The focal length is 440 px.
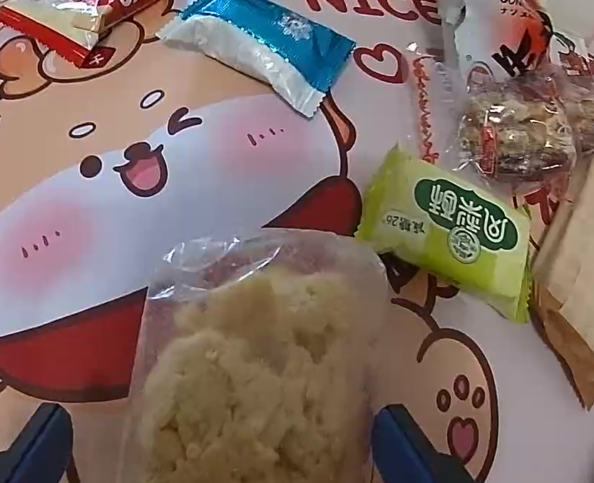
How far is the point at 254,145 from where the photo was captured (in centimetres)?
16.7

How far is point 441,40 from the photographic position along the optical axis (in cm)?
22.3

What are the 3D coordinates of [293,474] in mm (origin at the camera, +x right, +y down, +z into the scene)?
(1, 57, 97)

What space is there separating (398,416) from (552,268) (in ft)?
0.336

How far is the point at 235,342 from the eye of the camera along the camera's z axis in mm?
105

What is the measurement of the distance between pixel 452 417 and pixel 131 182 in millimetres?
142

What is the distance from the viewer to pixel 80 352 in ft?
0.406

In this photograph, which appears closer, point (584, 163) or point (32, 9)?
point (32, 9)

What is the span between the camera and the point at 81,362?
12.3 cm

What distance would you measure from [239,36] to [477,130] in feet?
0.343

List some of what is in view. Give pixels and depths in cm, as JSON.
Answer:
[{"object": "green packet", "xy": [456, 232], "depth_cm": 14.8}, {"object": "blue packet", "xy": [263, 43], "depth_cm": 16.5}]

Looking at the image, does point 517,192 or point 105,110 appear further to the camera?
point 517,192

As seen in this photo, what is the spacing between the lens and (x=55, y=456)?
86 mm

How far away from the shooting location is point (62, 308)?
128 mm

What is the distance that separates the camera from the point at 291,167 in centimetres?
16.6

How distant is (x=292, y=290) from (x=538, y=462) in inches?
4.84

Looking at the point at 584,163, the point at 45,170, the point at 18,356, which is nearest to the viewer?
the point at 18,356

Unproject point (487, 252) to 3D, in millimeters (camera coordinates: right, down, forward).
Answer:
(69, 2, 147)
